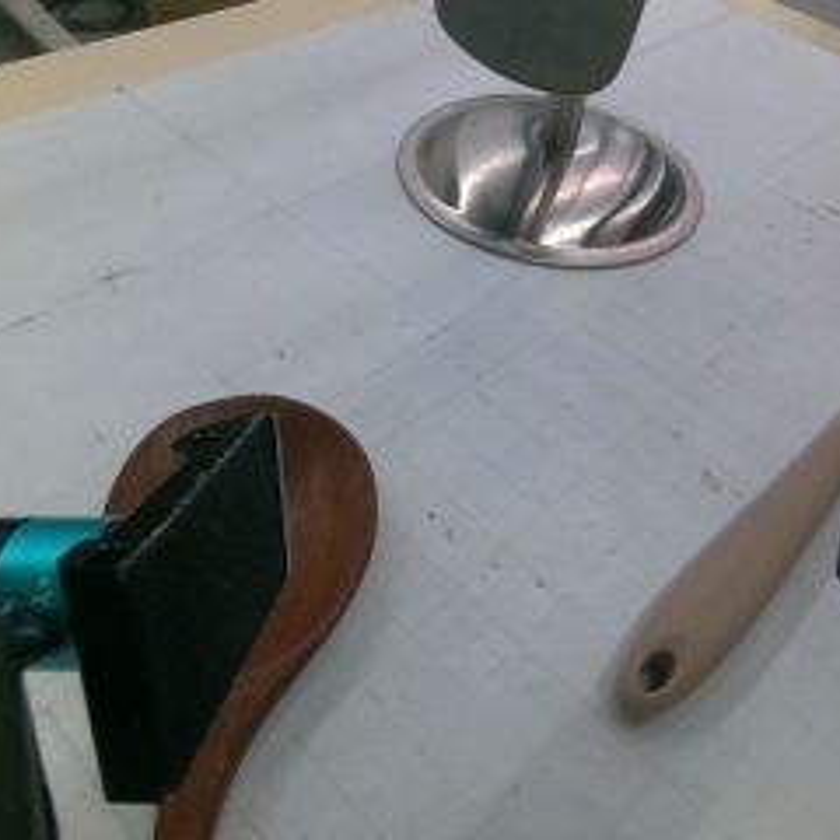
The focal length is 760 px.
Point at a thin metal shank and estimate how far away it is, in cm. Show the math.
Pixel: (554, 183)
Opposite edges: (404, 180), (694, 180)
Size in the image = 694 - 404 = 290 px
Real size ≈ 14.4 cm
Distance = focal length · real size / size in the image = 760 · 14.4 / 290 = 37.7 cm
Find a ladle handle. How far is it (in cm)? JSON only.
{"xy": [705, 614], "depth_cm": 20.7}
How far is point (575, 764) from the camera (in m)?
0.192
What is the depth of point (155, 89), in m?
0.383
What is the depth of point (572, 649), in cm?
21.3
